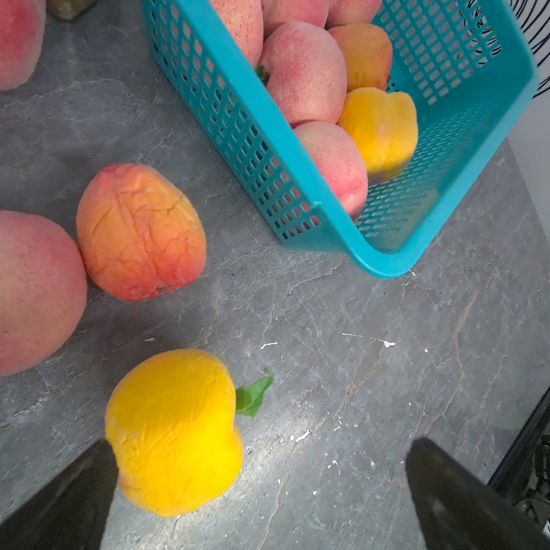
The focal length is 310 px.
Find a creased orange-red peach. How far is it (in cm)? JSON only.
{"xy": [140, 226], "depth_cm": 15.6}
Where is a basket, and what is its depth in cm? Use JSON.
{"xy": [463, 63], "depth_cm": 34.6}
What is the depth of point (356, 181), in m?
0.210
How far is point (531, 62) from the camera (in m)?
0.314
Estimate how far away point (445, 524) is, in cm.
8.0
